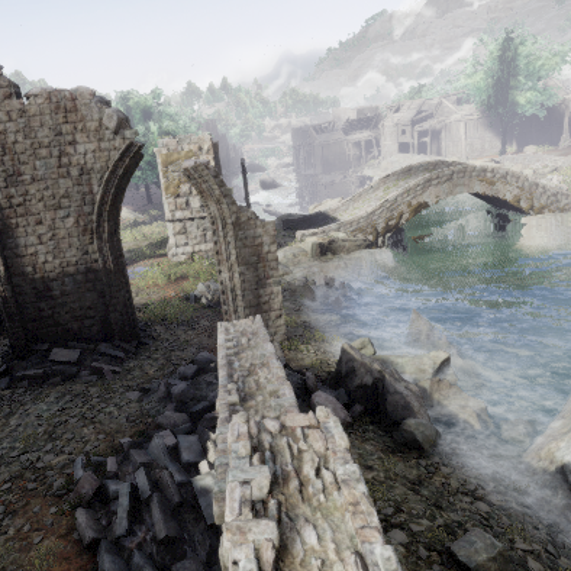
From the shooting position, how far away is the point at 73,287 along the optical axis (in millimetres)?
12205

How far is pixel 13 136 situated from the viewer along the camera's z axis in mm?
10670

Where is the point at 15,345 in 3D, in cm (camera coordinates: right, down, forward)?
(-726, 157, 1220)

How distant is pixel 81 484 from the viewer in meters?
7.38

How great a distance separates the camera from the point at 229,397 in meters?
5.97

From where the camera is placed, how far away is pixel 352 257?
80.3 feet

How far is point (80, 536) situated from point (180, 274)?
14622mm

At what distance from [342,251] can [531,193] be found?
12.6 meters

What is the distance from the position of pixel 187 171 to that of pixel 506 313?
14791mm

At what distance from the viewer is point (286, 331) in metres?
14.2

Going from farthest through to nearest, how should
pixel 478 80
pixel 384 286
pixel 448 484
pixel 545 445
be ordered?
pixel 478 80 → pixel 384 286 → pixel 545 445 → pixel 448 484

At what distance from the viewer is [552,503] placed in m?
8.47

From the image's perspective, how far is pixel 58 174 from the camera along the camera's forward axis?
36.7ft

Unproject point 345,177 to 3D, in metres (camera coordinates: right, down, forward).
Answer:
(9.85, -18.25, 76.68)

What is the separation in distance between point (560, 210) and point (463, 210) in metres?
10.9

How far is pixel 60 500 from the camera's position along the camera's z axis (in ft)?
24.3

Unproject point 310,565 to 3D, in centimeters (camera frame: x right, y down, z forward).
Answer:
(12, 144, 253)

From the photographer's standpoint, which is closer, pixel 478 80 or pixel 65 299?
pixel 65 299

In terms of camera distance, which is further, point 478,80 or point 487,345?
point 478,80

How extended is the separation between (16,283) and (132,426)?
5.43m

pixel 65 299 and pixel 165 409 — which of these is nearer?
pixel 165 409

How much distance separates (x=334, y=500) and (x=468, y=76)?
58.5m

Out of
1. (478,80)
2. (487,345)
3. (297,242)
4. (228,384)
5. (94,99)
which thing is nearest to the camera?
(228,384)
